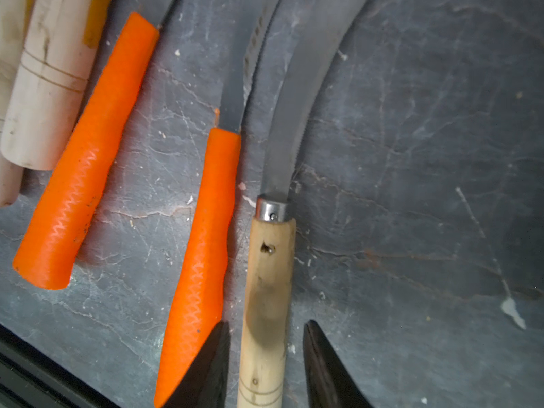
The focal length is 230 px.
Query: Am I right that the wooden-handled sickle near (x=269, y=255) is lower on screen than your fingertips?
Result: no
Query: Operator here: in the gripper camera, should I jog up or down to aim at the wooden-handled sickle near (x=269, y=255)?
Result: up
